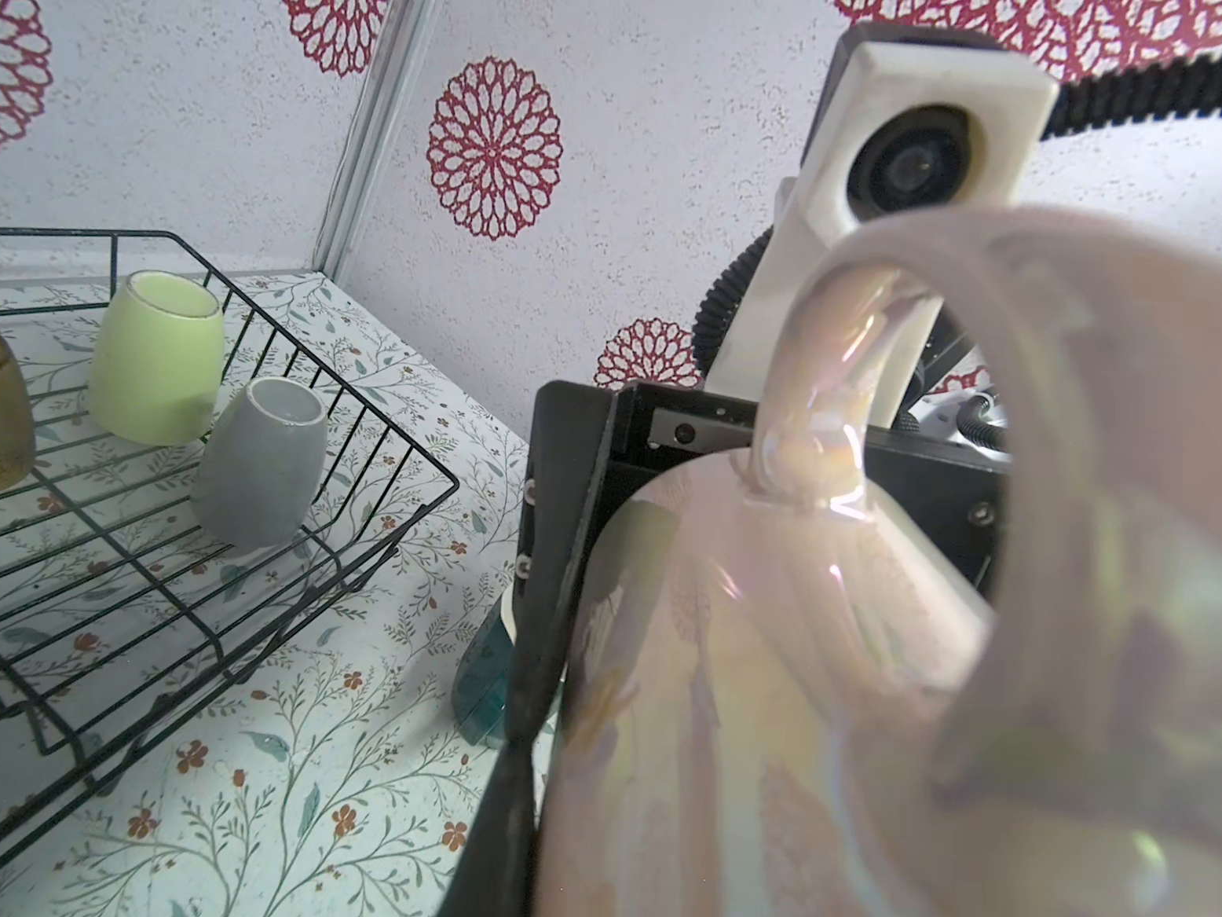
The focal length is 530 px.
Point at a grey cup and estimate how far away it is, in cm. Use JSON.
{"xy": [267, 446], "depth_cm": 36.0}
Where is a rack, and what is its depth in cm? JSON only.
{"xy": [57, 620], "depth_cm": 32.1}
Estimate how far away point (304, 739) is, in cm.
34.8
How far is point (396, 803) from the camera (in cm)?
35.1
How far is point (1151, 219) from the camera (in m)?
0.526
